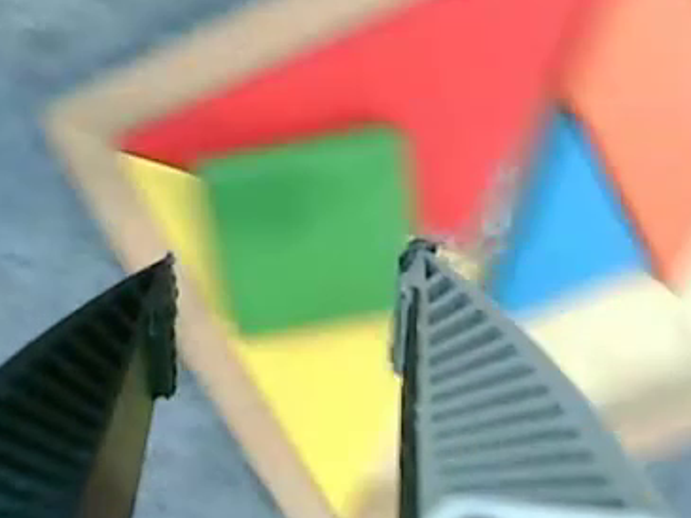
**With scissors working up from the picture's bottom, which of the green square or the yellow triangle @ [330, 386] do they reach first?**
the yellow triangle

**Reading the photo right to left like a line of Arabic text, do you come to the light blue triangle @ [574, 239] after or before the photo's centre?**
before

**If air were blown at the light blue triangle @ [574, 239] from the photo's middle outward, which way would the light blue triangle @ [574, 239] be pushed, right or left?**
right

